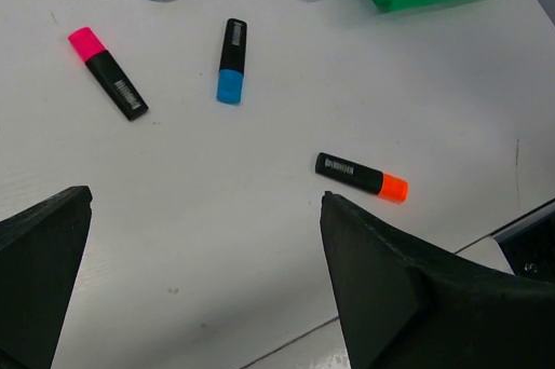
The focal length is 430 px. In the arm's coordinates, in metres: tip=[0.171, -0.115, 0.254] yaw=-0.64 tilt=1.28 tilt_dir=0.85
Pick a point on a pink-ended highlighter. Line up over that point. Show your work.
Pink-ended highlighter: pixel (89, 48)
Where the gripper would land: (134, 273)
Offset right in the picture ≈ -0.064 m
Offset up in the picture ≈ 0.208 m
Picture right, in the arm's axes = (cos(yaw), sin(yaw)) = (cos(-0.64), sin(-0.64)) = (0.802, -0.597)
Picture up, in the arm's axes = (-sin(yaw), cos(yaw)) = (0.597, 0.802)
Move = offset right × picture right + offset up × picture up = -0.064 × (0.802, -0.597) + 0.208 × (0.597, 0.802) = (0.073, 0.205) m
New position = tip + move = (0.171, -0.115) + (0.073, 0.205) = (0.244, 0.090) m
Length of the move = √(0.073² + 0.205²) = 0.218 m
Lined up to begin with (within 0.02 m)? 0.218 ≥ 0.02, so no
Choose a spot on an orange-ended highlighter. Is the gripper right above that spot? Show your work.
Orange-ended highlighter: pixel (377, 182)
Where the gripper would land: (134, 273)
Offset right in the picture ≈ 0.244 m
Offset up in the picture ≈ 0.101 m
Picture right, in the arm's axes = (cos(yaw), sin(yaw)) = (cos(-0.64), sin(-0.64)) = (0.802, -0.597)
Picture up, in the arm's axes = (-sin(yaw), cos(yaw)) = (0.597, 0.802)
Move = offset right × picture right + offset up × picture up = 0.244 × (0.802, -0.597) + 0.101 × (0.597, 0.802) = (0.256, -0.065) m
New position = tip + move = (0.171, -0.115) + (0.256, -0.065) = (0.427, -0.180) m
Length of the move = √(0.256² + (-0.065)²) = 0.264 m
Lined up (within 0.02 m)? 0.264 ≥ 0.02, so no
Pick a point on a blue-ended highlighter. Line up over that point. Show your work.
Blue-ended highlighter: pixel (231, 74)
Where the gripper would land: (134, 273)
Offset right in the picture ≈ 0.081 m
Offset up in the picture ≈ 0.204 m
Picture right, in the arm's axes = (cos(yaw), sin(yaw)) = (cos(-0.64), sin(-0.64)) = (0.802, -0.597)
Picture up, in the arm's axes = (-sin(yaw), cos(yaw)) = (0.597, 0.802)
Move = offset right × picture right + offset up × picture up = 0.081 × (0.802, -0.597) + 0.204 × (0.597, 0.802) = (0.187, 0.115) m
New position = tip + move = (0.171, -0.115) + (0.187, 0.115) = (0.358, 0.000) m
Length of the move = √(0.187² + 0.115²) = 0.220 m
Lined up to begin with (within 0.02 m)? 0.220 ≥ 0.02, so no
